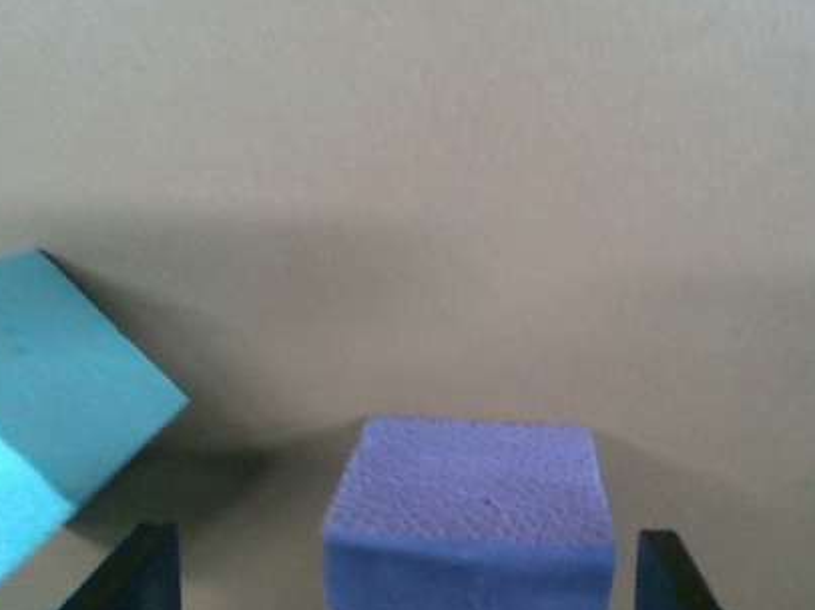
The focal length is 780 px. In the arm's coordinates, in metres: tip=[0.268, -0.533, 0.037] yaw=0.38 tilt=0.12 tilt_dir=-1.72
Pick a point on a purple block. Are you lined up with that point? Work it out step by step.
Purple block: pixel (466, 532)
Spot straight below the gripper: (409, 569)
Gap right in the picture ≈ 0.013 m
Gap up in the picture ≈ 0.013 m
Picture right, in the arm's axes = (cos(yaw), sin(yaw)) = (cos(0.38), sin(0.38)) = (0.929, 0.371)
Picture up, in the arm's axes = (-sin(yaw), cos(yaw)) = (-0.371, 0.929)
Move = gap right × picture right + gap up × picture up = 0.013 × (0.929, 0.371) + 0.013 × (-0.371, 0.929) = (0.007, 0.017) m
Target = tip + move = (0.268, -0.533) + (0.007, 0.017) = (0.275, -0.516) m
Length of the move = √(0.007² + 0.017²) = 0.018 m
Lined up (within 0.02 m)? 0.018 < 0.02, so yes
